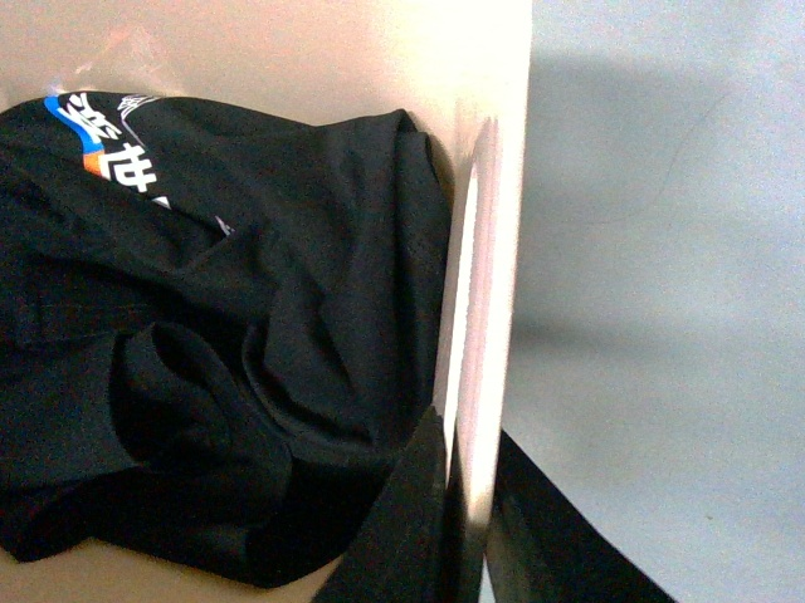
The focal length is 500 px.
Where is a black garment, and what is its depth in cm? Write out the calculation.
Pixel: (222, 270)
Opposite edges: (200, 567), (228, 105)
Size in pixels = sqrt((228 - 200)^2 + (567 - 105)^2) = 463 px
Real size ≈ 22.3 cm
Distance from the camera = focal length * real size / size in pixels = 500 * 22.3 / 463 = 24.1 cm
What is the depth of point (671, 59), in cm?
31.1
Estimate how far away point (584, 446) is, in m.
0.30
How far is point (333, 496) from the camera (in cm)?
24.8
